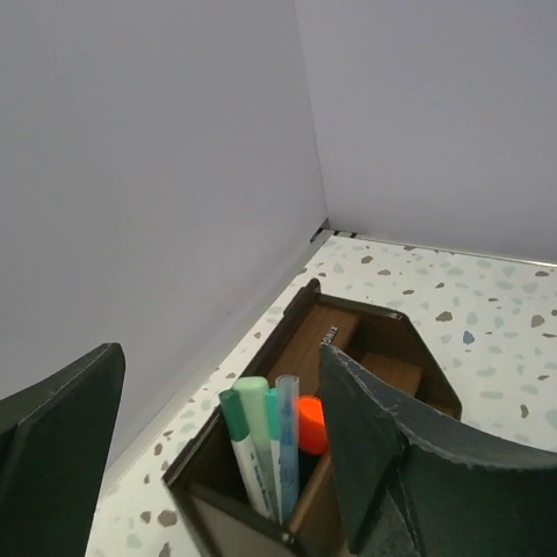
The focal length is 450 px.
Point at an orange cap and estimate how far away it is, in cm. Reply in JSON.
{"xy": [311, 424], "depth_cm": 26.4}
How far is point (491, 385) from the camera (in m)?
0.419
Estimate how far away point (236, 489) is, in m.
0.289
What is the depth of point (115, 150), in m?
0.408
